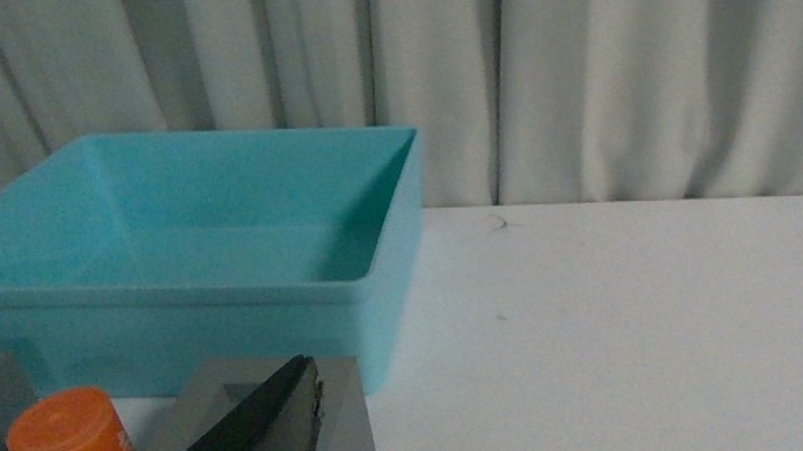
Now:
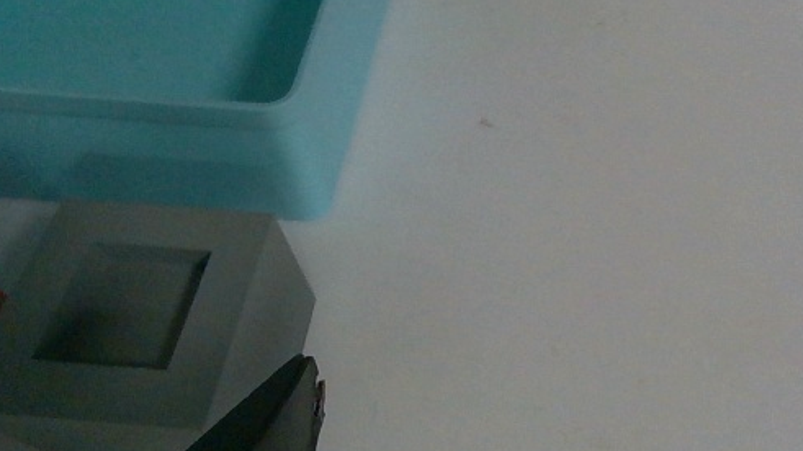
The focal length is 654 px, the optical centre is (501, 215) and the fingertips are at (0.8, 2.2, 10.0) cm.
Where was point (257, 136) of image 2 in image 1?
[338, 310]
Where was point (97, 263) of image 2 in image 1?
[224, 403]
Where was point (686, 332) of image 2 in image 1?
[683, 450]
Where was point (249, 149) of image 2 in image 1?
[330, 323]
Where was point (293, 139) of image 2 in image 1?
[365, 314]
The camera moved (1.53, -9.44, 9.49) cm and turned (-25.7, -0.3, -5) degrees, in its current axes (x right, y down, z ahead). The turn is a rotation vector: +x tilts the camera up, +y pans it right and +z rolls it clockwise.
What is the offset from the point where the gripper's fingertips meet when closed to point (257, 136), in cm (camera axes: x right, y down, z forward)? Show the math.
In image 1: (338, 310)
Lens distortion: small
Without the rotation = (338, 310) rotated by (25.7, 0.3, 5) degrees = (340, -5)
Parallax in y = -5 − 136 = -141 px
Pixels from centre = -5 − 215 = -220 px
Depth = (focal length × move down − pixels from centre × move ahead) / parallax = (654 × (-9.44) − (-220) × 9.49) / (-141) = (-6173.76 − (-2087.8)) / (-141) = -4085.96 / (-141) = 29.0 cm
Right of the camera = (x − centre x) × depth / focal length = (257 − 501) × 29.0 / 654 = -10.8 cm
Down from the camera = (y − centre y) × depth / focal length = (136 − 215) × 29.0 / 654 = -3.5 cm
Offset = (right, down, depth) − fingertips = (-10.8, -3.5, 29.0) − (0.8, 2.2, 10.0) = (-11.6, -5.7, 19.0) cm
Between the fingers? no
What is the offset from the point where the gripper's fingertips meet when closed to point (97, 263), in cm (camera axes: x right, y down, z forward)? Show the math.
In image 1: (224, 403)
Lens distortion: small
Without the rotation = (224, 403) rotated by (25.7, 0.3, 5) degrees = (231, 80)
Parallax in y = 80 − 263 = -183 px
Pixels from centre = 80 − 215 = -135 px
Depth = (focal length × move down − pixels from centre × move ahead) / parallax = (654 × (-9.44) − (-135) × 9.49) / (-183) = (-6173.76 − (-1281.15)) / (-183) = -4892.61 / (-183) = 26.7 cm
Right of the camera ≈ -16.7 cm
Down from the camera ≈ 2.0 cm
Offset = (right, down, depth) − fingertips = (-16.7, 2.0, 26.7) − (0.8, 2.2, 10.0) = (-17.5, -0.2, 16.7) cm
Between the fingers? no
